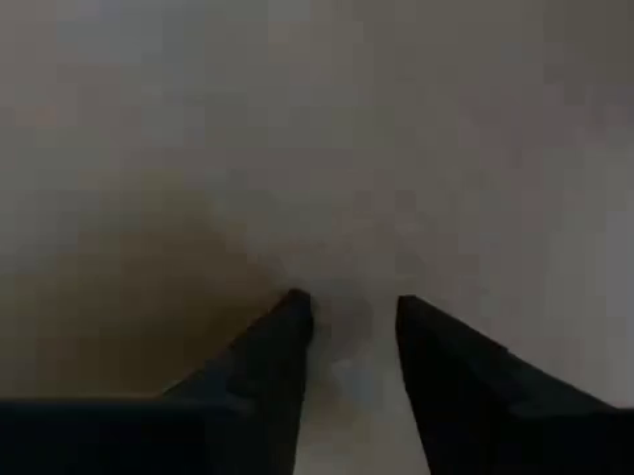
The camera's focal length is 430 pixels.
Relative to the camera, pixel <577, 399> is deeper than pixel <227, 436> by 21 mm.
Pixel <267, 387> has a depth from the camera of 63 mm.
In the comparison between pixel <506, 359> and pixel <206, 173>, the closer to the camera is pixel <506, 359>.
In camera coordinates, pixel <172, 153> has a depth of 87 mm.
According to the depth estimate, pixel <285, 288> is 103 mm from the camera.
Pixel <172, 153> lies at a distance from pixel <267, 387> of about 52 mm.
